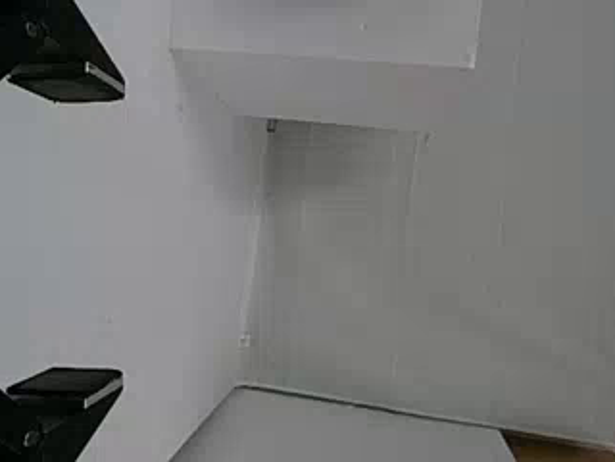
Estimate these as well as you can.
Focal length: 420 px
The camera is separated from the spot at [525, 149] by 103.5cm.
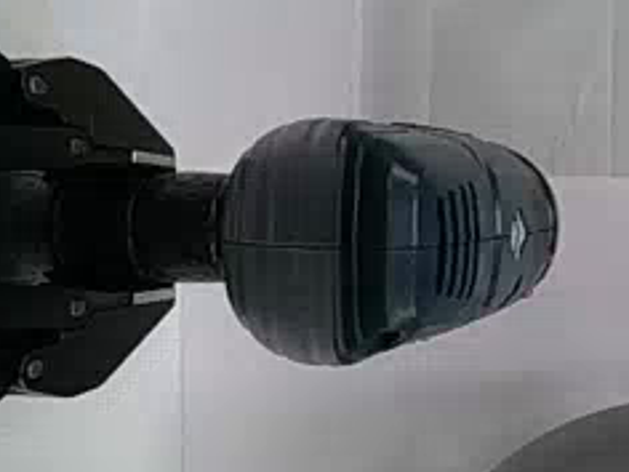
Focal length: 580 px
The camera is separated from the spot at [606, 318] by 31.1cm.
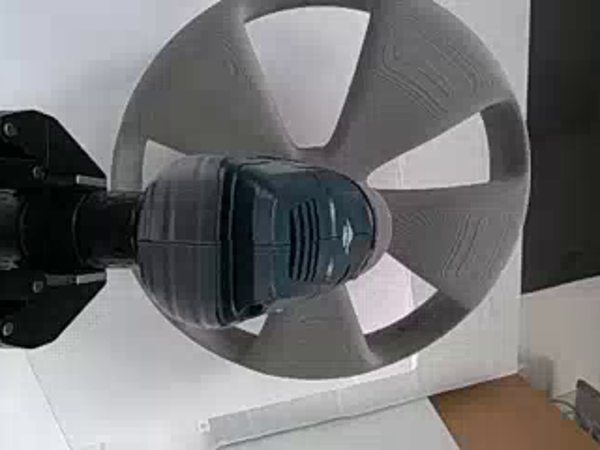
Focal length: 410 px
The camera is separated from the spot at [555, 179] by 117.8cm.
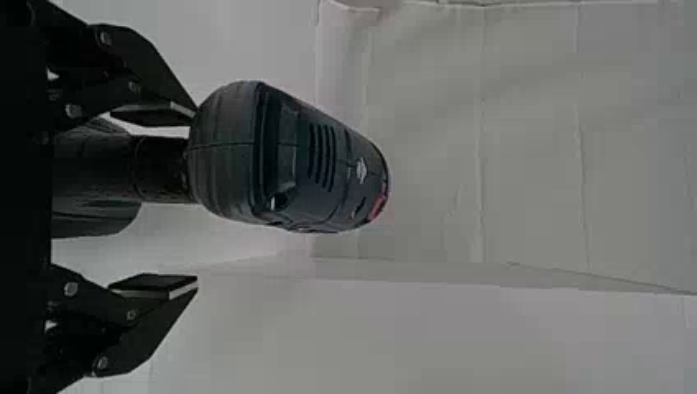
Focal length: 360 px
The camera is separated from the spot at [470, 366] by 24.6cm.
